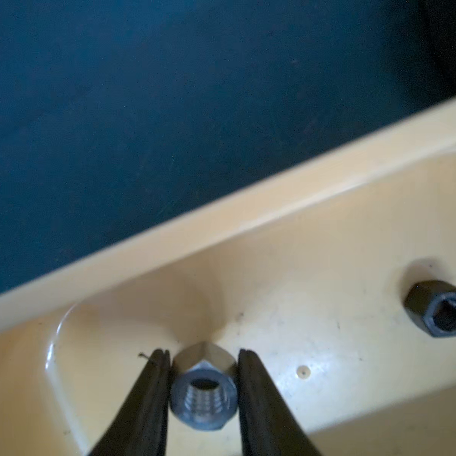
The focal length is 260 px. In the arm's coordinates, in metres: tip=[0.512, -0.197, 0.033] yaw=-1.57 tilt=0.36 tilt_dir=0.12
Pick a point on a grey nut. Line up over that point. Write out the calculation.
Grey nut: pixel (203, 399)
Where the gripper would land: (205, 365)
Gap right in the picture ≈ 0.000 m
Gap up in the picture ≈ -0.004 m
Picture right, in the arm's axes = (cos(yaw), sin(yaw)) = (cos(-1.57), sin(-1.57)) = (0.001, -1.000)
Picture up, in the arm's axes = (-sin(yaw), cos(yaw)) = (1.000, 0.001)
Move = gap right · picture right + gap up · picture up = 0.000 · (0.001, -1.000) + (-0.004) · (1.000, 0.001) = (-0.004, 0.000) m
Goal = tip + move = (0.512, -0.197) + (-0.004, 0.000) = (0.508, -0.197) m
Distance to move = √((-0.004)² + 0.000²) = 0.004 m
Lined up before moving (within 0.02 m)? 0.004 < 0.02, so yes
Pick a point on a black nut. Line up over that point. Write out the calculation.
Black nut: pixel (439, 308)
Where the gripper would land: (205, 365)
Gap right in the picture ≈ 0.090 m
Gap up in the picture ≈ 0.019 m
Picture right, in the arm's axes = (cos(yaw), sin(yaw)) = (cos(-1.57), sin(-1.57)) = (0.001, -1.000)
Picture up, in the arm's axes = (-sin(yaw), cos(yaw)) = (1.000, 0.001)
Move = gap right · picture right + gap up · picture up = 0.090 · (0.001, -1.000) + 0.019 · (1.000, 0.001) = (0.019, -0.090) m
Goal = tip + move = (0.512, -0.197) + (0.019, -0.090) = (0.531, -0.287) m
Distance to move = √(0.019² + (-0.090)²) = 0.092 m
Lined up before moving (within 0.02 m)? 0.092 ≥ 0.02, so no
